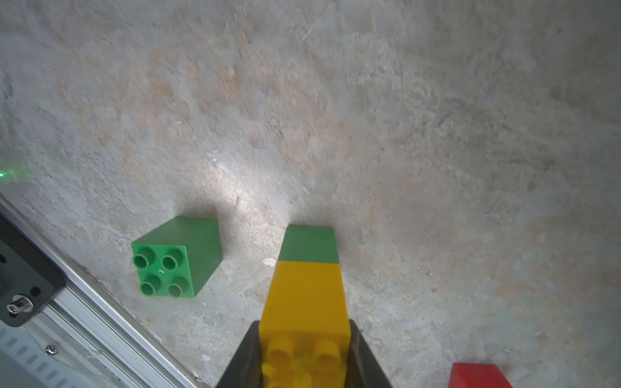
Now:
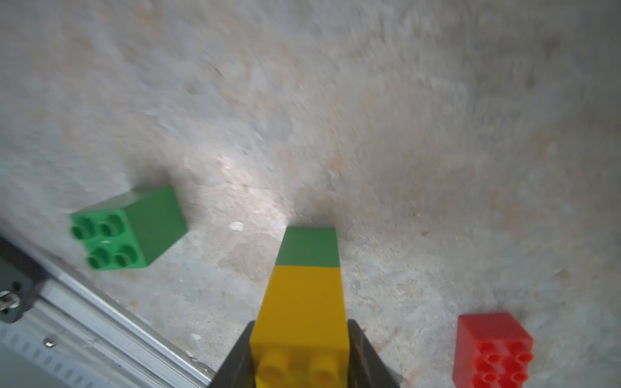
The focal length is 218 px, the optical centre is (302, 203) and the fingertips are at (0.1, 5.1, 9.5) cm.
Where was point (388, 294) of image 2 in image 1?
[395, 338]
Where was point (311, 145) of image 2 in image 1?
[350, 205]
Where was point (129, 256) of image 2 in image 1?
[181, 287]
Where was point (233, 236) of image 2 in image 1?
[264, 270]
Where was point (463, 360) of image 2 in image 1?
out of view
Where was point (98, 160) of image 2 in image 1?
[150, 186]
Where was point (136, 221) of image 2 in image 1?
[191, 254]
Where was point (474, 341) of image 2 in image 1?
[464, 385]
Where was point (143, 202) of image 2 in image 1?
[197, 236]
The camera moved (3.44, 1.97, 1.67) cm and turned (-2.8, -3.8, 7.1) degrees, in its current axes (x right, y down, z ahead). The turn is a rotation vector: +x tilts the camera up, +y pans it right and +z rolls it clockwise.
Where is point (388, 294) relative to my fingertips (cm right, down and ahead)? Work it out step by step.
Match in image 1: (395, 338)
Lens distortion: small
With the camera's turn undone = (395, 338) rotated by (2.8, 3.8, -7.1) degrees = (425, 315)
Shift in x = 425 - 388 = 37 px
Pixels from centre = 425 - 302 = 123 px
Depth = (focal length × move right - pixels from centre × move ahead) / shift = (218 × 3.44 - 123 × 1.67) / 37 = (749.92 - 205.41) / 37 = 544.51 / 37 = 14.7 cm
Right of the camera ≈ 5.8 cm
Down from the camera ≈ 5.7 cm
From the fingertips = (right, down, depth) - fingertips = (5.8, 5.7, 14.7) - (0.1, 5.1, 9.5) = (5.7, 0.6, 5.2) cm
Between the fingers? no
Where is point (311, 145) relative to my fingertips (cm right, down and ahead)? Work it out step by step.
Match in image 1: (350, 205)
Lens distortion: small
With the camera's turn undone = (350, 205) rotated by (2.8, 3.8, -7.1) degrees = (365, 187)
Shift in x = 365 - 311 = 54 px
Pixels from centre = 365 - 302 = 63 px
Depth = (focal length × move right - pixels from centre × move ahead) / shift = (218 × 3.44 - 63 × 1.67) / 54 = (749.92 - 105.21) / 54 = 644.71 / 54 = 11.9 cm
Right of the camera ≈ 0.5 cm
Down from the camera ≈ -3.0 cm
From the fingertips = (right, down, depth) - fingertips = (0.5, -3.0, 11.9) - (0.1, 5.1, 9.5) = (0.4, -8.1, 2.4) cm
Between the fingers? no
